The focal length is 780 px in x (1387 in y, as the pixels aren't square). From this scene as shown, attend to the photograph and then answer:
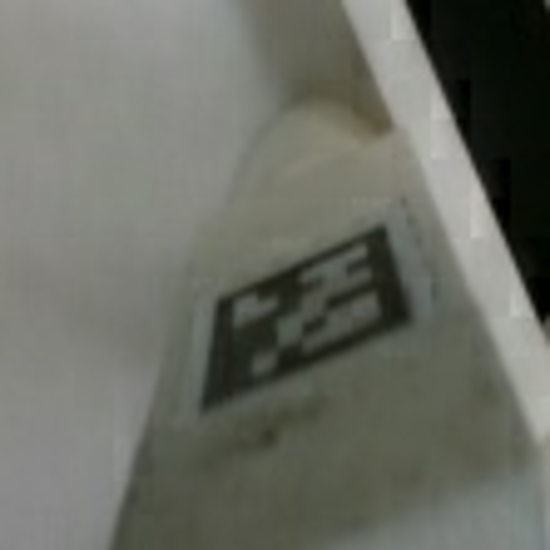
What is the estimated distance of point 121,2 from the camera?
0.432 feet

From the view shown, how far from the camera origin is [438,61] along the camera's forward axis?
0.129 m

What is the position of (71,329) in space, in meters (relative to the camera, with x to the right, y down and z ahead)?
(-0.037, 0.006, 0.141)

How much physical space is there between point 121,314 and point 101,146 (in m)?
0.018

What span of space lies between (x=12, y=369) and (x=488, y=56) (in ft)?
0.292

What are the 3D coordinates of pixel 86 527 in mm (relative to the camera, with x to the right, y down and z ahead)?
(-36, 27, 147)

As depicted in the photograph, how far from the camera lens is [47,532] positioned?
0.484 ft

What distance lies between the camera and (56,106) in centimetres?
13.5

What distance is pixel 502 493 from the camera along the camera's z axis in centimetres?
5.8

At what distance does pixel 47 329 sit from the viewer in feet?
0.463

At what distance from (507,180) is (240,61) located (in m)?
0.046

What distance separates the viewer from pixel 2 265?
139 millimetres

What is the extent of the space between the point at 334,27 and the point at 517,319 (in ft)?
0.130

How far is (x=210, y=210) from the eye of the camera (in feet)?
0.449

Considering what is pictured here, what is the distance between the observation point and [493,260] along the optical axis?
119mm

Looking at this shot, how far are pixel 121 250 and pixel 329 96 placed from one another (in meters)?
0.040

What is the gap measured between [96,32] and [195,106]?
18 millimetres

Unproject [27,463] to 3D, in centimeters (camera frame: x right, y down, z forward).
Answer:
(-4.7, 2.0, 14.5)
